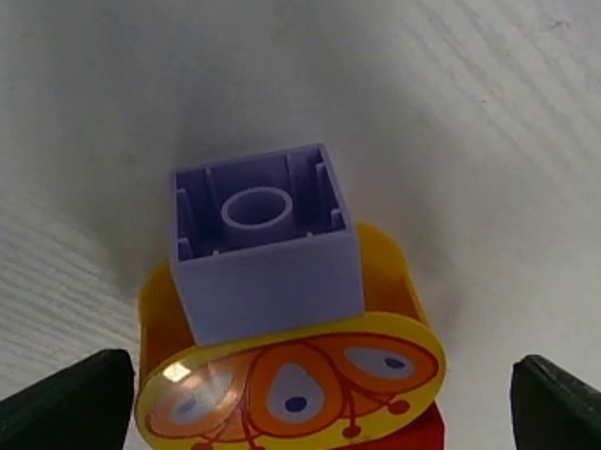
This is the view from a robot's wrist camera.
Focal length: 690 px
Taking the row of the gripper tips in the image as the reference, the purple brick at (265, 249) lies above it.
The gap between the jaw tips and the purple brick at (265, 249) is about 42 mm.
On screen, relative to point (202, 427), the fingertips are higher.
